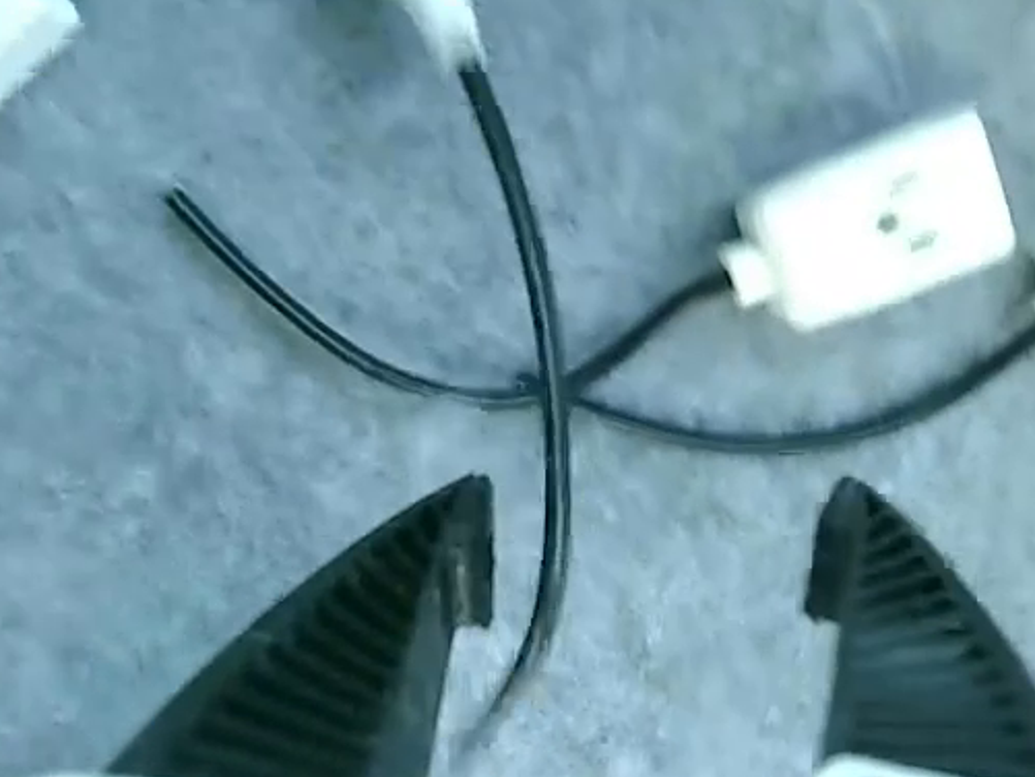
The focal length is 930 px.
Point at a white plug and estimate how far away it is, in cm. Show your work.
Pixel: (893, 218)
Edges: (732, 282), (998, 175)
Span in pixels = √((998 − 732)² + (282 − 175)²) = 287 px
Real span ≈ 5.9 cm
Depth = focal length × real span ÷ span in pixels = 930 × 5.9 ÷ 287 = 19.1 cm
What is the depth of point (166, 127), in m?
0.179
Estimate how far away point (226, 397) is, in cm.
18.9
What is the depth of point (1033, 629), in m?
0.230
